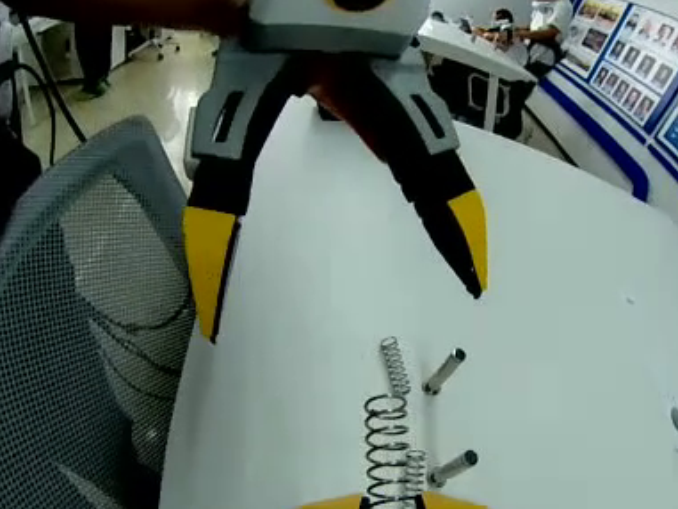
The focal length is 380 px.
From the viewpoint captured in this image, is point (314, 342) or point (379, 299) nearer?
point (314, 342)

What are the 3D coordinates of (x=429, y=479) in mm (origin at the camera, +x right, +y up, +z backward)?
(66, -172, -244)

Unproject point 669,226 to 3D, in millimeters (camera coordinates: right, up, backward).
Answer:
(996, 140, -824)

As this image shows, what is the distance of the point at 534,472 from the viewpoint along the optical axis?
0.256 meters

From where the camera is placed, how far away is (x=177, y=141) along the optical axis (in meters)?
2.046

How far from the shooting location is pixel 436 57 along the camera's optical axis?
2.541 meters

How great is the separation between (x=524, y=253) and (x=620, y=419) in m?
0.262

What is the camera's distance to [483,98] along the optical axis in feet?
7.374

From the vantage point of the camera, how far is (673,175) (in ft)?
5.935

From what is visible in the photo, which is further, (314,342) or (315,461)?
(314,342)

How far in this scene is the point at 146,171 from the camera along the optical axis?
293 mm

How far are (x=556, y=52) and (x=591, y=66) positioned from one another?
52.50 inches

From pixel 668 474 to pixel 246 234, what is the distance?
0.578 meters

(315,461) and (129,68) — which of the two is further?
(129,68)

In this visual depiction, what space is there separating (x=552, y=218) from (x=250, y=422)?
58.4 cm

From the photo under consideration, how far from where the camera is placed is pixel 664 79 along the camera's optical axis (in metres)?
1.863

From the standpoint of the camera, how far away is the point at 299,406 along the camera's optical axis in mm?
275

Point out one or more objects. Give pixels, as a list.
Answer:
- mesh chair (34, 415)
